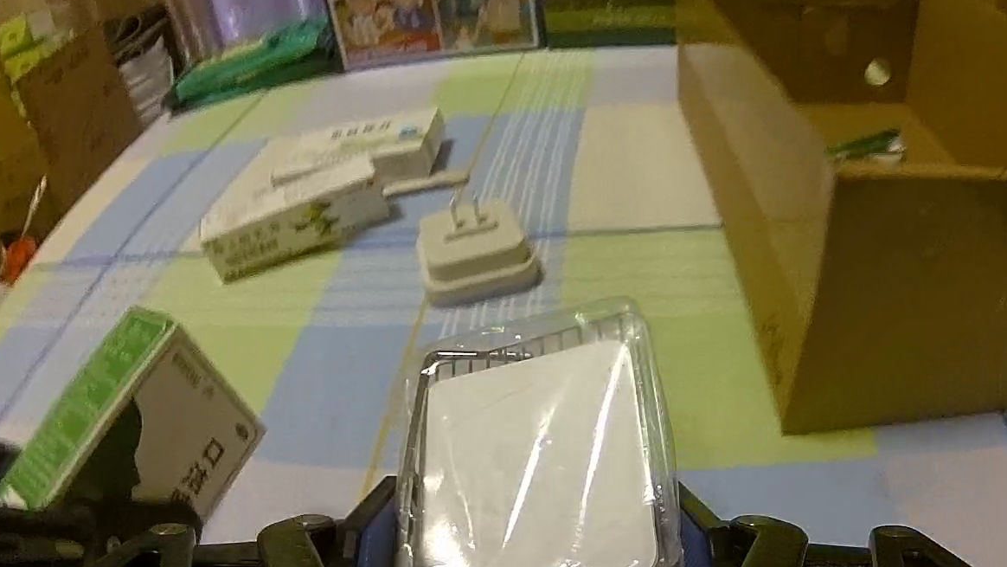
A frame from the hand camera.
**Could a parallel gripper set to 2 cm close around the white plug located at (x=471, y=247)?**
nope

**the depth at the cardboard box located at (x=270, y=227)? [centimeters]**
39

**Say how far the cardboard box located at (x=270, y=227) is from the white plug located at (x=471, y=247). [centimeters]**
14

